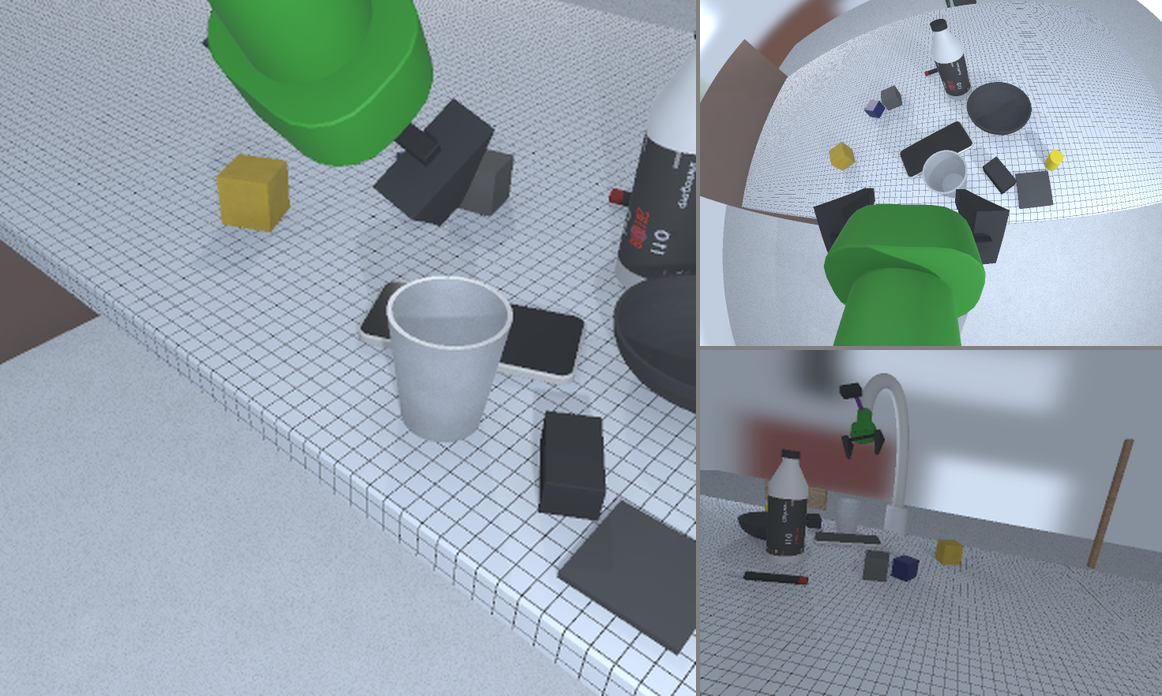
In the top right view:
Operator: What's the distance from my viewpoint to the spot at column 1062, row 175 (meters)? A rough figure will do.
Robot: It's about 0.32 meters away.
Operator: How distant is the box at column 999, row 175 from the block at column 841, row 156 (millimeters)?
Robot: 361 millimeters or so.
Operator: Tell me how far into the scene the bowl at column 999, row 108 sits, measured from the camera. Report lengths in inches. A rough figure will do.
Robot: Close to 16 inches.
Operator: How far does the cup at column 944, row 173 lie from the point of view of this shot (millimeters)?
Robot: The camera is 374 millimeters from the cup at column 944, row 173.
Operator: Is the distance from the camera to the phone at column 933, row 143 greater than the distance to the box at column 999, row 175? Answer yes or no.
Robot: Yes
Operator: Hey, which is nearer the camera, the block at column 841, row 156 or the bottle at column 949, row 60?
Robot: The bottle is the nearer one.
